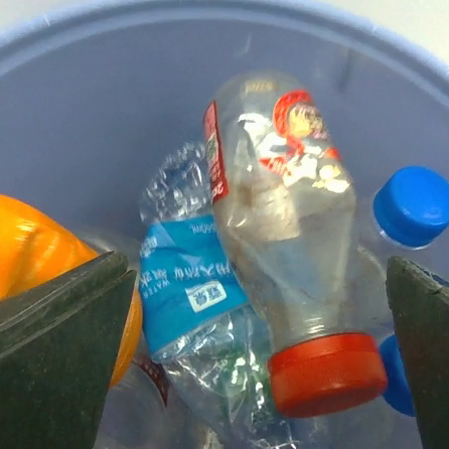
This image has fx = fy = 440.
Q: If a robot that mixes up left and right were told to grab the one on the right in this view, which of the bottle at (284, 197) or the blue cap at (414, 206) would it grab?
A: the bottle
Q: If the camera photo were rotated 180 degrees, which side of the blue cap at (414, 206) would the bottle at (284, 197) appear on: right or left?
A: right
